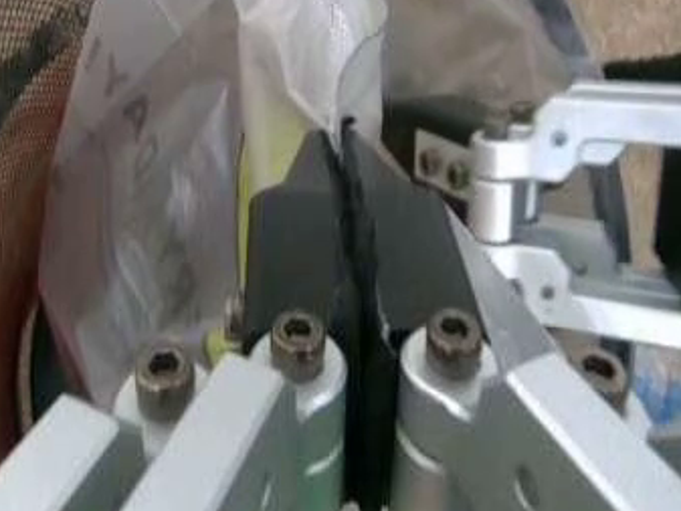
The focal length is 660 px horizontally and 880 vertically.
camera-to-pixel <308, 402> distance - 8.4 cm.
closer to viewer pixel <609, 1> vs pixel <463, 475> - Pixel <463, 475>.
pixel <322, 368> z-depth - 8.7 cm.
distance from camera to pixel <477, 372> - 8.8 cm.
